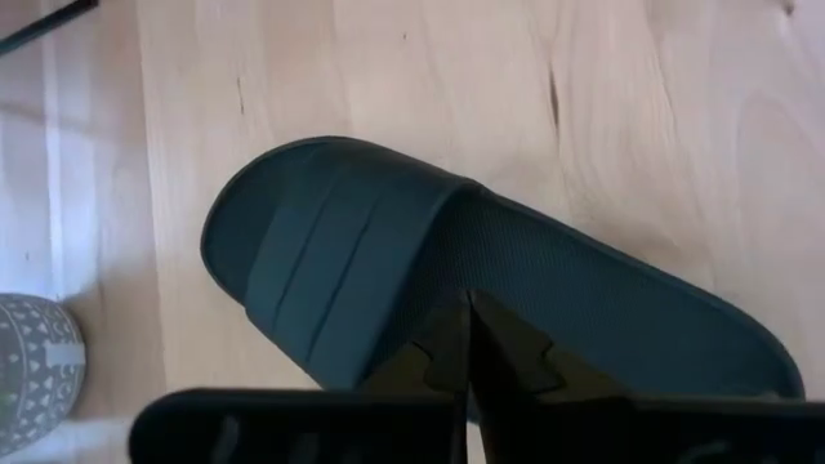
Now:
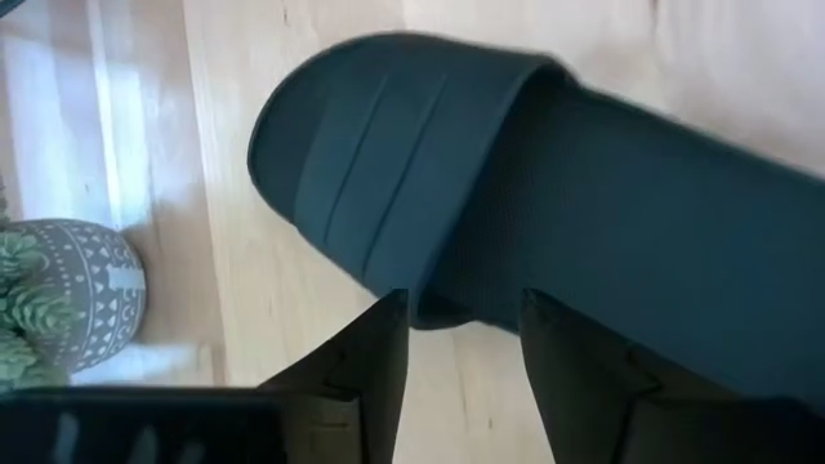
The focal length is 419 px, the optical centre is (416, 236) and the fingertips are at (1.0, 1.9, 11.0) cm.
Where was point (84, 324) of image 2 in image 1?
[14, 406]
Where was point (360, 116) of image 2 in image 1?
[307, 216]
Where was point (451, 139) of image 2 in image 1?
[385, 246]
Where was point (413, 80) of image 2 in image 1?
[353, 190]
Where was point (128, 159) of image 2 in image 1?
[74, 228]
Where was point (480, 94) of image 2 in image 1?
[409, 207]
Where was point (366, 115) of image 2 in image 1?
[312, 219]
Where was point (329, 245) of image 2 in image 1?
[276, 334]
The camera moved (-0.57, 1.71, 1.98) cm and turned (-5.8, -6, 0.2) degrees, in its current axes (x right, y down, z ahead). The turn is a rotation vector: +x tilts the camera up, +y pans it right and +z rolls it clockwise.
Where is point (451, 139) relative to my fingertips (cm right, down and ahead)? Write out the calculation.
Same point in image 1: (385, 246)
Lens distortion: small
Corrected for the turn = (385, 246) rotated by (5.8, 6, -0.2) degrees = (429, 204)
Disparity in y = 204 - 139 = 65 px
Pixels from centre = 204 - 236 = -32 px
Depth = (focal length * move down - pixels from centre * move ahead) / disparity = (419 * 1.71 - (-32) * 1.98) / 65 = (716.49 - (-63.36)) / 65 = 779.85 / 65 = 12.0 cm
Right of the camera = (x - centre x) * depth / focal length = (451 - 416) * 12.0 / 419 = 1.0 cm
Down from the camera = (y - centre y) * depth / focal length = (139 - 236) * 12.0 / 419 = -2.8 cm
From the fingertips = (right, down, depth) - fingertips = (1.0, -2.8, 12.0) - (1.0, 1.9, 11.0) = (0.0, -4.7, 1.0) cm
Between the fingers? no
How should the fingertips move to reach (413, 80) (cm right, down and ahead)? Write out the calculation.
Same point in image 1: (353, 190)
Lens distortion: small
Corrected for the turn = (353, 190) rotated by (5.8, 6, -0.2) degrees = (396, 147)
Disparity in y = 147 - 80 = 67 px
Pixels from centre = 147 - 236 = -89 px
Depth = (focal length * move down - pixels from centre * move ahead) / disparity = (419 * 1.71 - (-89) * 1.98) / 67 = (716.49 - (-176.22)) / 67 = 892.71 / 67 = 13.3 cm
Right of the camera = (x - centre x) * depth / focal length = (413 - 416) * 13.3 / 419 = -0.1 cm
Down from the camera = (y - centre y) * depth / focal length = (80 - 236) * 13.3 / 419 = -5.0 cm
From the fingertips = (right, down, depth) - fingertips = (-0.1, -5.0, 13.3) - (1.0, 1.9, 11.0) = (-1.1, -6.9, 2.3) cm
Between the fingers? no
